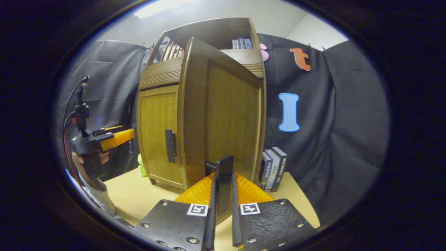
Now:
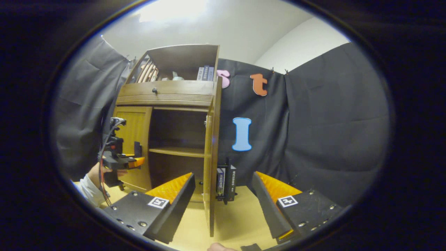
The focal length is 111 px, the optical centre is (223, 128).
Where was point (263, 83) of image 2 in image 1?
[305, 58]
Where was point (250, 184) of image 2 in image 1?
[293, 171]
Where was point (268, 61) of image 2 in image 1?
[301, 38]
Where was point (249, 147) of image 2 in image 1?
[297, 127]
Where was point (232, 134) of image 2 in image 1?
[279, 112]
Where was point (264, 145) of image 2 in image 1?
[313, 126]
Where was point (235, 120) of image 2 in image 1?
[281, 95]
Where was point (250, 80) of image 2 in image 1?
[290, 53]
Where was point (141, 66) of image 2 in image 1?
[162, 49]
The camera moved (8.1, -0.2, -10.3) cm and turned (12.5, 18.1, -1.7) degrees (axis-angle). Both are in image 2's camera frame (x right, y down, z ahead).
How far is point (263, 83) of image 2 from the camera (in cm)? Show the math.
Match in image 1: (305, 58)
Lens distortion: too large to triangulate
Depth ≈ 102.3 cm
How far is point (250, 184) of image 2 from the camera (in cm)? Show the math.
Match in image 1: (293, 171)
Lens distortion: too large to triangulate
Depth ≈ 84.2 cm
